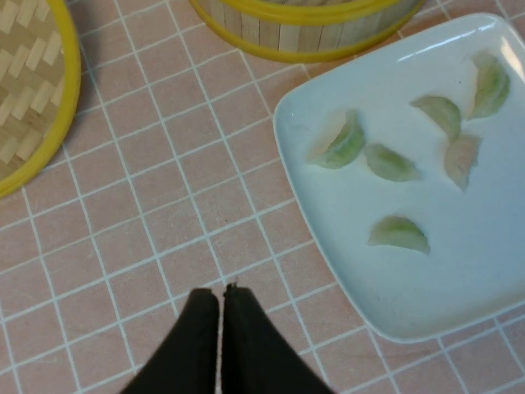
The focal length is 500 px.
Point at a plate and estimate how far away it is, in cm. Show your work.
Pixel: (420, 294)
Edge pixels: (386, 47), (496, 312)
Size in the image = sqrt((496 - 386)^2 + (312 - 47)^2) = 287 px
Real size: about 24.1 cm
Distance = focal length * real size / size in the image = 500 * 24.1 / 287 = 42.0 cm
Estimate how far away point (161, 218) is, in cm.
44.9
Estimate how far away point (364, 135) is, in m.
0.447
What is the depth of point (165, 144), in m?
0.468
